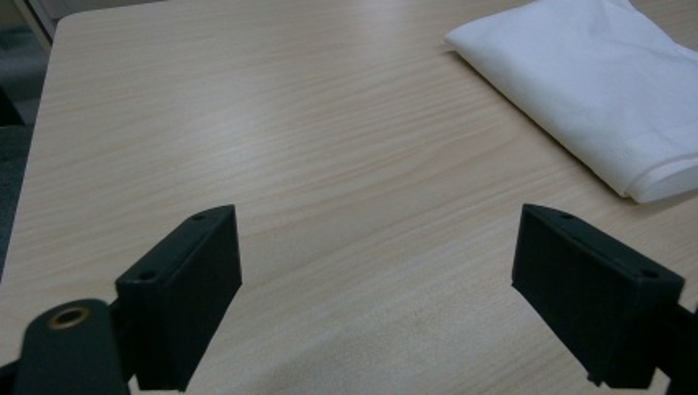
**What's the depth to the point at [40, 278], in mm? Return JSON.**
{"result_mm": 149}

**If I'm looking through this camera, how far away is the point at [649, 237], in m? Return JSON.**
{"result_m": 0.167}

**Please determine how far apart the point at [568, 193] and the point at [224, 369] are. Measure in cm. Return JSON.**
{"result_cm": 18.2}

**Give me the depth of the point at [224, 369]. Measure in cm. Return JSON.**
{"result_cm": 12.6}

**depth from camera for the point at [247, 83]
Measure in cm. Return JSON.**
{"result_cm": 26.1}

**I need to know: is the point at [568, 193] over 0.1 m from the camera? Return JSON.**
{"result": true}

